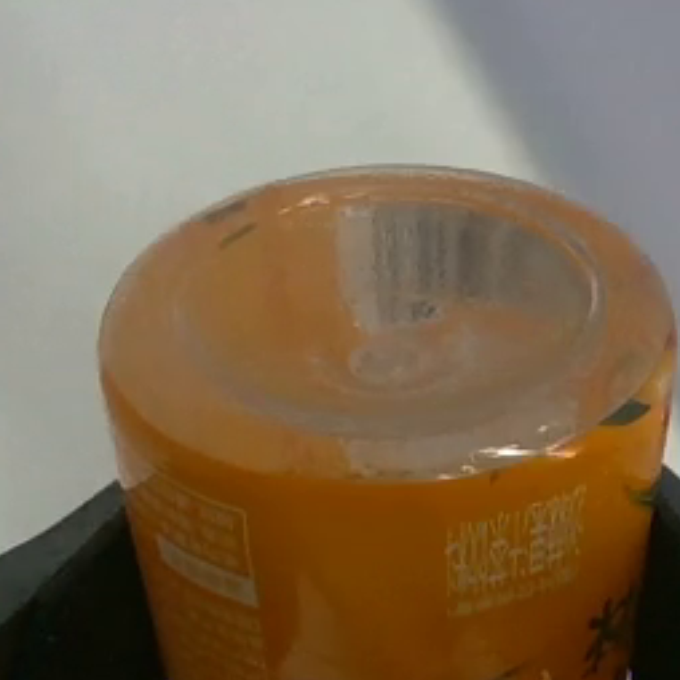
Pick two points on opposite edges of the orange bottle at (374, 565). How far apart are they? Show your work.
Actual size ≈ 5.4 cm
Edge pixels: (154, 610), (650, 509)
Size in the image = √((650 - 154)² + (610 - 509)²) = 506 px
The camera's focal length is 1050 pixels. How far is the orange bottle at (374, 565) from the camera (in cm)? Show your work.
Distance = focal length × actual size / size in the image = 1050 × 5.4 / 506 = 11.2 cm
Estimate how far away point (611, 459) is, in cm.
10.0
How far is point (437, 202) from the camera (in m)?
0.130
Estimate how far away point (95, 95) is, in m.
0.405
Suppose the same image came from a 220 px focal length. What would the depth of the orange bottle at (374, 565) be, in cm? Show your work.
Distance = focal length × actual size / size in the image = 220 × 5.4 / 506 = 2.3 cm
